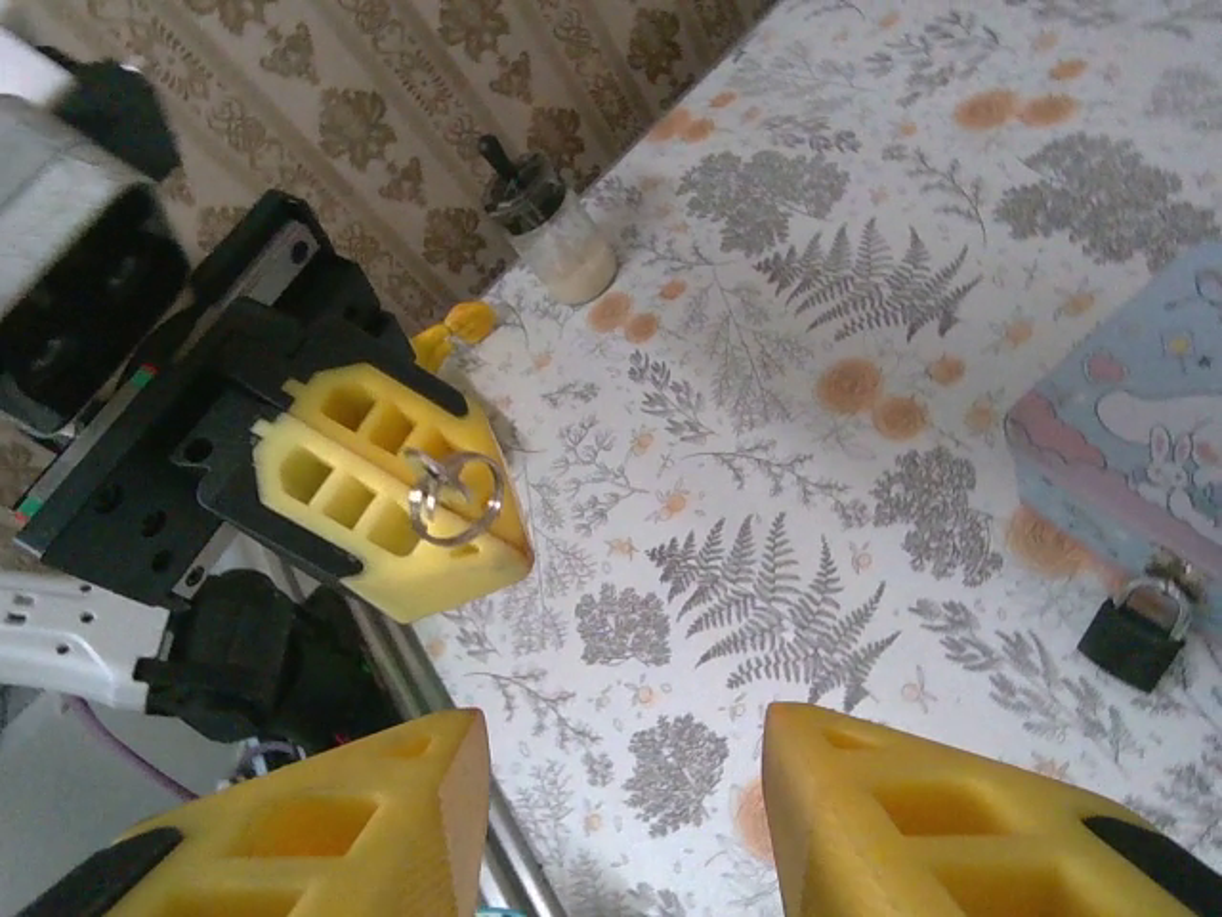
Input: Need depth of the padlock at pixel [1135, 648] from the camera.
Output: About 30.7 cm.
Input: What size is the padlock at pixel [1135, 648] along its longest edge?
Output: About 4.8 cm.
